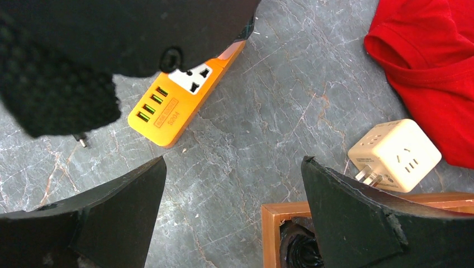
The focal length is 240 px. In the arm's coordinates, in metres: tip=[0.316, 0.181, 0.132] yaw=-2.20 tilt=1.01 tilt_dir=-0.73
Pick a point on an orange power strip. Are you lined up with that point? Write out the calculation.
Orange power strip: at (162, 114)
Spot straight below the gripper: (217, 162)
Gap right in the image ≈ -0.057 m
Gap up in the image ≈ 0.046 m
Image right, in the arm's axes = (cos(yaw), sin(yaw)) = (cos(-2.20), sin(-2.20)) = (-0.589, -0.808)
Image up, in the arm's axes = (-sin(yaw), cos(yaw)) = (0.808, -0.589)
Move = gap right × image right + gap up × image up = -0.057 × (-0.589, -0.808) + 0.046 × (0.808, -0.589) = (0.071, 0.019) m
New position = tip + move = (0.316, 0.181) + (0.071, 0.019) = (0.387, 0.200) m
Distance to move = √(0.071² + 0.019²) = 0.073 m
Lined up (within 0.02 m)? 0.073 ≥ 0.02, so no
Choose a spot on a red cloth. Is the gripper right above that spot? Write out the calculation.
Red cloth: at (418, 41)
Spot straight below the gripper: (217, 162)
Gap right in the image ≈ 0.227 m
Gap up in the image ≈ 0.140 m
Image right, in the arm's axes = (cos(yaw), sin(yaw)) = (cos(-2.20), sin(-2.20)) = (-0.589, -0.808)
Image up, in the arm's axes = (-sin(yaw), cos(yaw)) = (0.808, -0.589)
Move = gap right × image right + gap up × image up = 0.227 × (-0.589, -0.808) + 0.140 × (0.808, -0.589) = (-0.021, -0.266) m
New position = tip + move = (0.316, 0.181) + (-0.021, -0.266) = (0.295, -0.085) m
Distance to move = √((-0.021)² + (-0.266)²) = 0.267 m
Lined up (within 0.02 m)? 0.267 ≥ 0.02, so no
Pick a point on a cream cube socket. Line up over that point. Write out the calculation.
Cream cube socket: at (394, 156)
Spot straight below the gripper: (217, 162)
Gap right in the image ≈ 0.170 m
Gap up in the image ≈ 0.006 m
Image right, in the arm's axes = (cos(yaw), sin(yaw)) = (cos(-2.20), sin(-2.20)) = (-0.589, -0.808)
Image up, in the arm's axes = (-sin(yaw), cos(yaw)) = (0.808, -0.589)
Move = gap right × image right + gap up × image up = 0.170 × (-0.589, -0.808) + 0.006 × (0.808, -0.589) = (-0.095, -0.141) m
New position = tip + move = (0.316, 0.181) + (-0.095, -0.141) = (0.221, 0.040) m
Distance to move = √((-0.095)² + (-0.141)²) = 0.170 m
Already lined up (within 0.02 m)? 0.170 ≥ 0.02, so no
